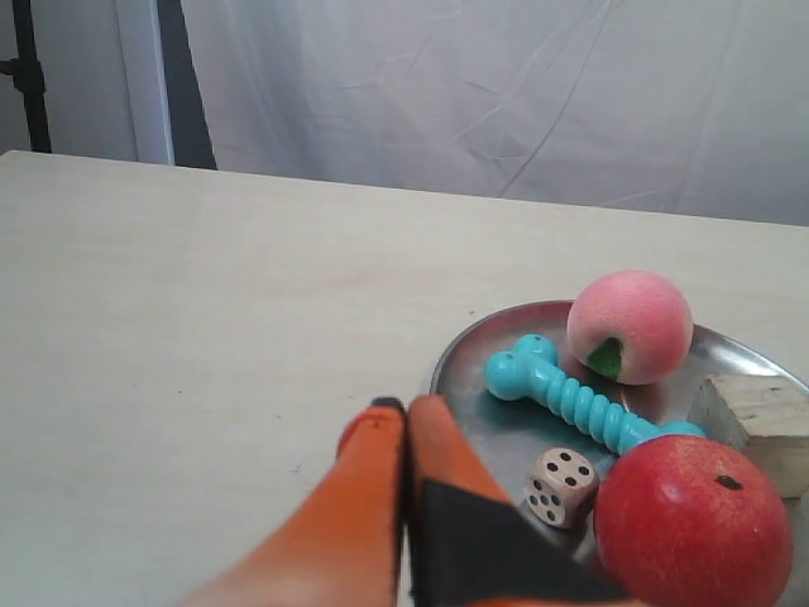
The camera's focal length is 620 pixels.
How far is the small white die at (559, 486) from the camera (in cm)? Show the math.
Real span ≈ 3.9 cm
Edges: (543, 521), (576, 452)
Span in pixels = √((576 - 543)² + (521 - 452)²) = 76 px
Depth = focal length × real span / span in pixels = 620 × 3.9 / 76 = 31.8 cm
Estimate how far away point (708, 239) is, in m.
0.651
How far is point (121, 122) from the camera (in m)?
1.056
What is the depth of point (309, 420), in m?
0.377
